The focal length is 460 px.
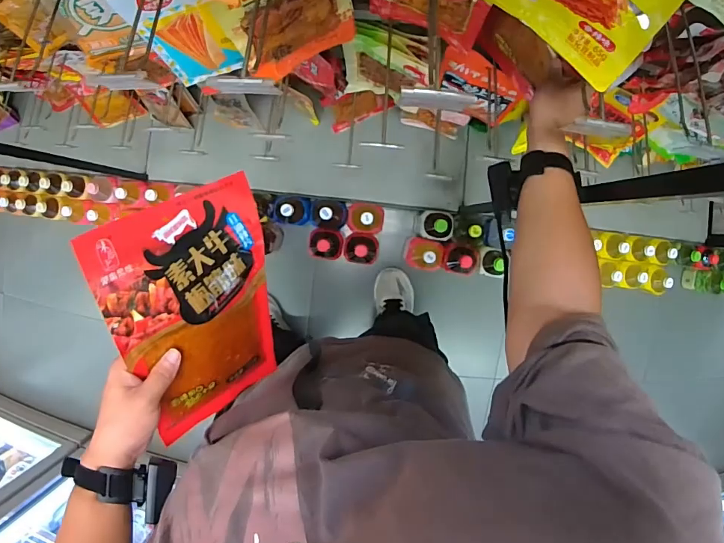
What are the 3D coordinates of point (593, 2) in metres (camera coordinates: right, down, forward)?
(0.204, -0.214, 0.300)

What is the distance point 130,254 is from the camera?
36.0 cm

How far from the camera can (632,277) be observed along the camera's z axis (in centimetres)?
125.9

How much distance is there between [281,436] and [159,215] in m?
0.21

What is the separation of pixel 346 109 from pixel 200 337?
860mm

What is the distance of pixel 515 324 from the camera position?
400 mm

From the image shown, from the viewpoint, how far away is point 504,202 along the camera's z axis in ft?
1.72

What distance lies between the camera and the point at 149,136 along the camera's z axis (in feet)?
3.87

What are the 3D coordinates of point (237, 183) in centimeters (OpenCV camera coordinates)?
(-11.6, -8.2, 41.2)

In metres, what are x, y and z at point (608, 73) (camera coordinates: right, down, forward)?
(0.231, -0.170, 0.347)

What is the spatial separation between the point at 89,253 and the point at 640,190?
1.859 ft

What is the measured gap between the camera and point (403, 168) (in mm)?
1234

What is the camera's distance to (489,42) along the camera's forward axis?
0.63 meters

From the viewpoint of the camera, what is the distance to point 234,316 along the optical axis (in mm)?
457

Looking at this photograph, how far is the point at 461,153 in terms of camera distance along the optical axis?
1.22 m
